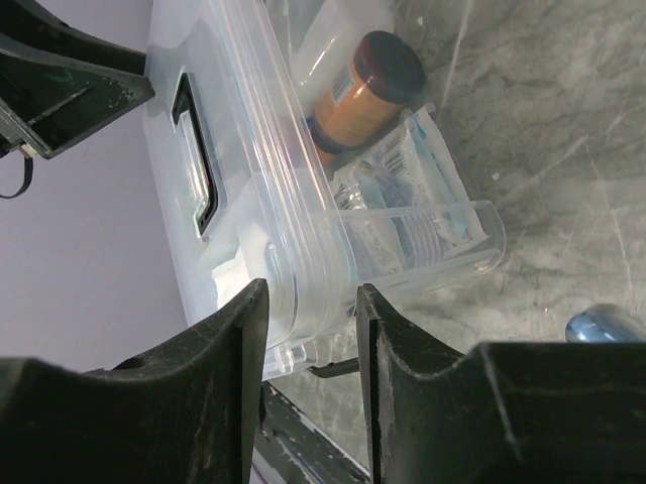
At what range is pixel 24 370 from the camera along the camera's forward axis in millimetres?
33

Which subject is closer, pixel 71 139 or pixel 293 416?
pixel 71 139

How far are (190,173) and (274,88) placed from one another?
0.081 metres

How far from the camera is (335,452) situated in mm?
392

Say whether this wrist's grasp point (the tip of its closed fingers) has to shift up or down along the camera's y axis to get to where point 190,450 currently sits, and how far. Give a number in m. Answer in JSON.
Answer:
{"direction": "down", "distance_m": 0.018}

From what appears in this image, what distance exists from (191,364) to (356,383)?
0.299 m

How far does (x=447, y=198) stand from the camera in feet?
0.662

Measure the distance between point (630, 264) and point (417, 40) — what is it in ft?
0.557

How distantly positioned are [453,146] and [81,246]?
0.739 metres

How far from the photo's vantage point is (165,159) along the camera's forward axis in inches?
9.81

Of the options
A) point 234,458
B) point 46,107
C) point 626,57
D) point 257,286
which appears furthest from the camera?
point 46,107

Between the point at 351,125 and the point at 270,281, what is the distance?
0.120m

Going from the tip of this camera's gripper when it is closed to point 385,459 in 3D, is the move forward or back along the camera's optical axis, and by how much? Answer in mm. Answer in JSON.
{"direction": "back", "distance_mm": 72}

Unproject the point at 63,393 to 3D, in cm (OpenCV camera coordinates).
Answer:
(-2.6, 1.5, 3.8)

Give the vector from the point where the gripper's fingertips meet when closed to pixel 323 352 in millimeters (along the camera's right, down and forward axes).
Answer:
(-4, 94, 238)

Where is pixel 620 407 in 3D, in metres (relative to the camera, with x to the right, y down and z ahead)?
(0.022, 0.013, 0.030)

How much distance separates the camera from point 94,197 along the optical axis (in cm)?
73.9

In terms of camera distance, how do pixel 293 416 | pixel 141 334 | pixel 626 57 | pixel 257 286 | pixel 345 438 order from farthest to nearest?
pixel 141 334 > pixel 293 416 > pixel 345 438 > pixel 626 57 > pixel 257 286

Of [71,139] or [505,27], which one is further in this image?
[71,139]

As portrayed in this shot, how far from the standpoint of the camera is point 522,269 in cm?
20.4

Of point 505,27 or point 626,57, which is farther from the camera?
point 505,27

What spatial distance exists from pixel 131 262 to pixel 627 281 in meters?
0.806

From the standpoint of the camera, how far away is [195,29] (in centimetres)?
18.3

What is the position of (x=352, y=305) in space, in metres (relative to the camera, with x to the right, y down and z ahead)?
(0.008, 0.023, 0.139)

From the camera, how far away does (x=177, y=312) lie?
32.91 inches

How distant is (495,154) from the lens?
209 millimetres

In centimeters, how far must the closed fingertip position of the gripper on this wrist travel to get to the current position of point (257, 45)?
9.4
